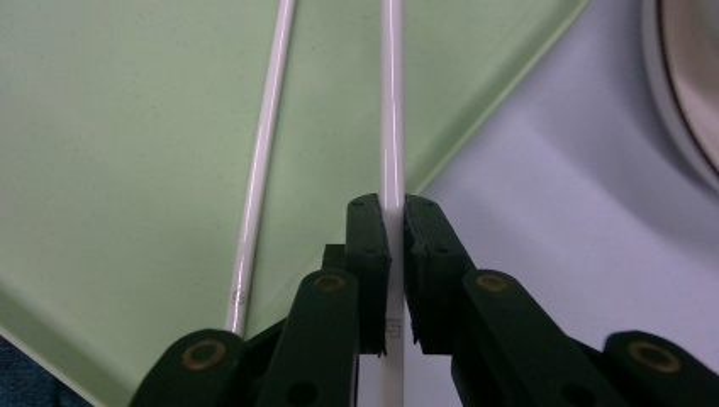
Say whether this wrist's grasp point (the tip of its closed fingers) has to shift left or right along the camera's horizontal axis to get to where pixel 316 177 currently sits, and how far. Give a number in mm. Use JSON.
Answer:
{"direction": "left", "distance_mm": 26}

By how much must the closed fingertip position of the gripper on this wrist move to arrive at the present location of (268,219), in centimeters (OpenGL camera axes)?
(-4.5, 0.0, -3.6)

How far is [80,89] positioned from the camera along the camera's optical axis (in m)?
0.145

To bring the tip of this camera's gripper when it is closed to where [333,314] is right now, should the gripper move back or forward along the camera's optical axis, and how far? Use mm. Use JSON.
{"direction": "back", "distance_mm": 50}

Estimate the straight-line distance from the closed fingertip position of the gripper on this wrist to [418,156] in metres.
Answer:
0.044

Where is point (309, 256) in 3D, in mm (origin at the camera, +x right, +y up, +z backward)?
(-20, -22, -150)

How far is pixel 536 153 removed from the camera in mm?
150

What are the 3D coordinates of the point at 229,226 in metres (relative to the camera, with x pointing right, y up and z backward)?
(-0.052, -0.009, -0.149)

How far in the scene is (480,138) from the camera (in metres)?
0.150

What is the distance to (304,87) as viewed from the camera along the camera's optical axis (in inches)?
5.70

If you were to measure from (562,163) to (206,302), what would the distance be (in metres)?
0.157

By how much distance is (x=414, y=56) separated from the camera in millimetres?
144

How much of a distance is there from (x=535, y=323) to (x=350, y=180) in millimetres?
97

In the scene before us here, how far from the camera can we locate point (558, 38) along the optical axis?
147mm

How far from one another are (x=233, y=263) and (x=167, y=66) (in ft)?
0.270

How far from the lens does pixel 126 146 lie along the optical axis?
14.7 centimetres

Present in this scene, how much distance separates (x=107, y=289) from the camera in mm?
151

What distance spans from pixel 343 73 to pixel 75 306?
0.146 metres

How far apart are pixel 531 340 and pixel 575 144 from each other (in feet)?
0.395

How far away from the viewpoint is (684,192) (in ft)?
0.496

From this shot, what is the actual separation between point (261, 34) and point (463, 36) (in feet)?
0.259

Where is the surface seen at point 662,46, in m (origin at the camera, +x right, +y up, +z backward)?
(0.100, 0.051, -0.120)
